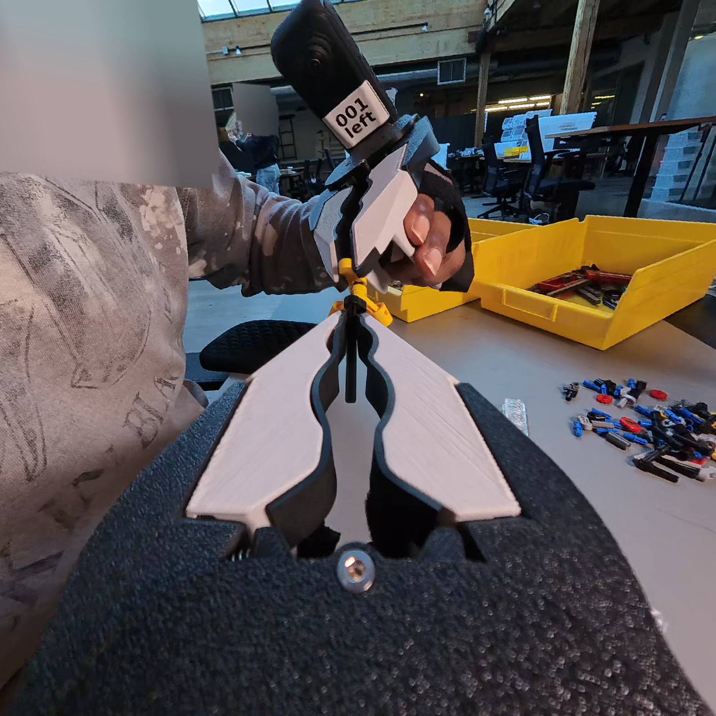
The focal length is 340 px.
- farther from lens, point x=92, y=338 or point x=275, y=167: point x=275, y=167
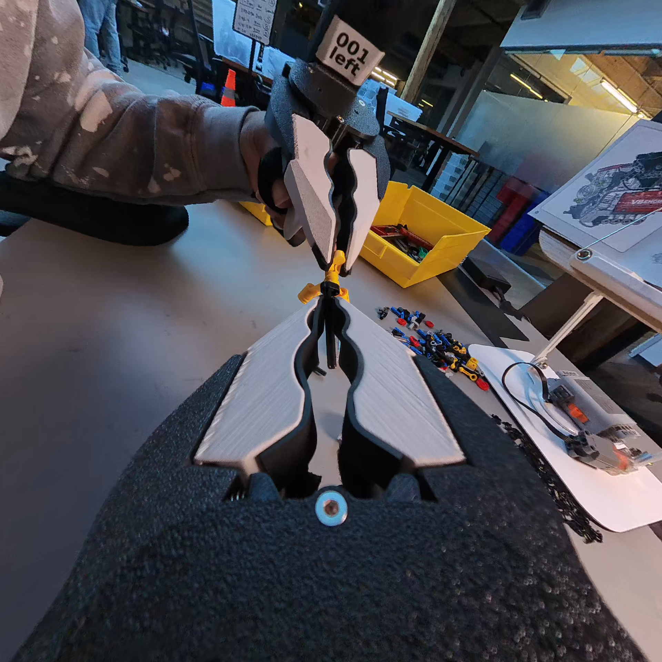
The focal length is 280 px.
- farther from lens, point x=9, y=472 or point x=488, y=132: point x=488, y=132
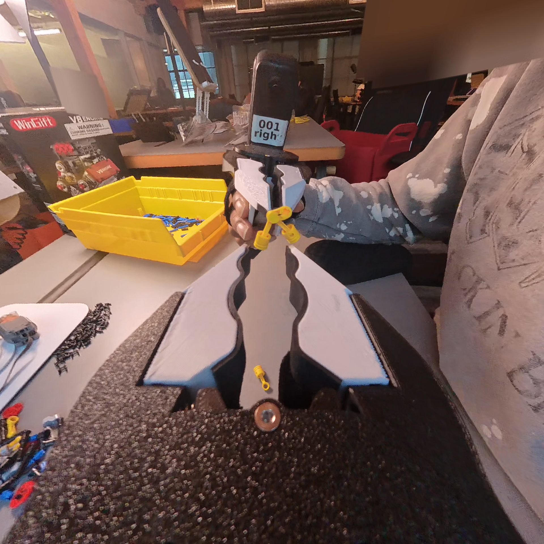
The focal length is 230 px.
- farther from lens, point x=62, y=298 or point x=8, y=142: point x=8, y=142
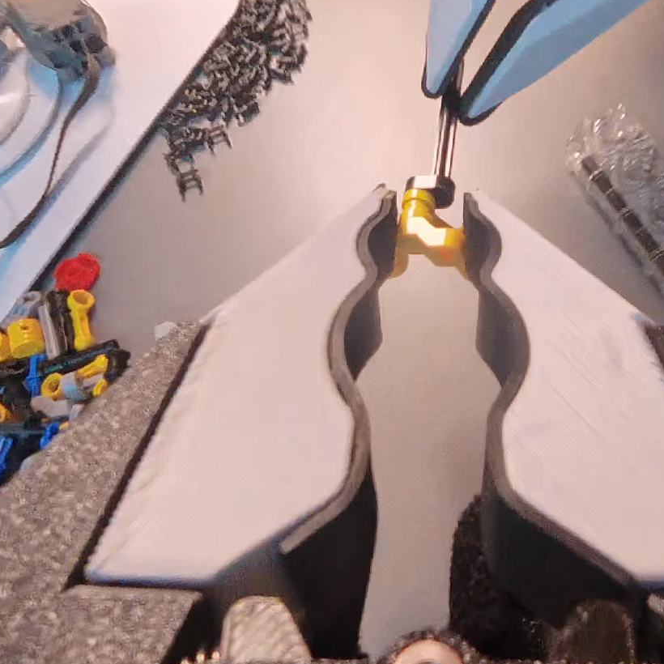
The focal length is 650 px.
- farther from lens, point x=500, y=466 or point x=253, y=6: point x=253, y=6
